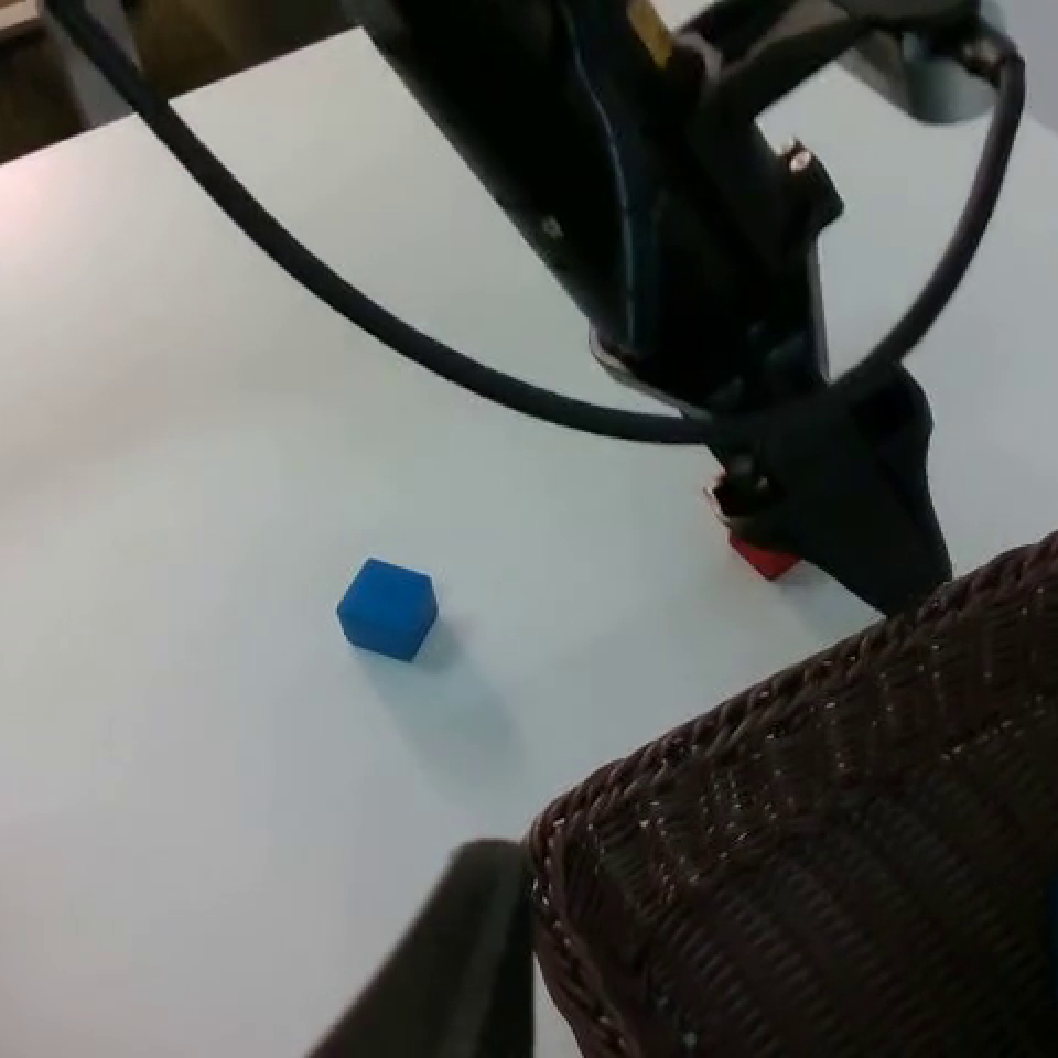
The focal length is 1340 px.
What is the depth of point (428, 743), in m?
0.538
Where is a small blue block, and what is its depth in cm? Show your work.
Location: (389, 607)
Edges: (345, 596), (434, 623)
Size in pixels = sqrt((434 - 345)^2 + (623 - 596)^2) = 93 px
Physical size: about 3.8 cm
Depth = focal length * physical size / size in pixels = 1340 * 3.8 / 93 = 54.8 cm
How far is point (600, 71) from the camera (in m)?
0.278
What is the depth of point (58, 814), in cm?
52.3
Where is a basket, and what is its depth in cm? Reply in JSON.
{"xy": [768, 737], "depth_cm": 47.0}
